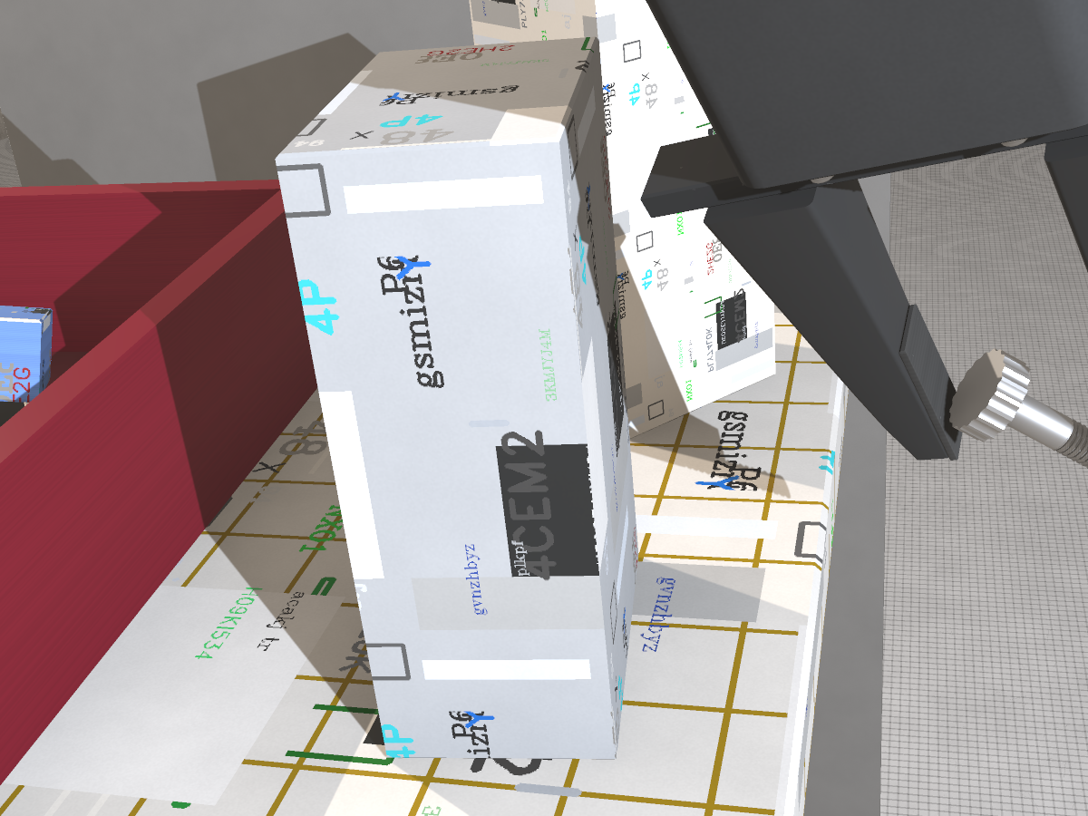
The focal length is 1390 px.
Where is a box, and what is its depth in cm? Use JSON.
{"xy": [474, 391], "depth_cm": 30.2}
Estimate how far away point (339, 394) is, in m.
0.306
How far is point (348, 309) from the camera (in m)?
0.297
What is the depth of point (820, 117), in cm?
23.6
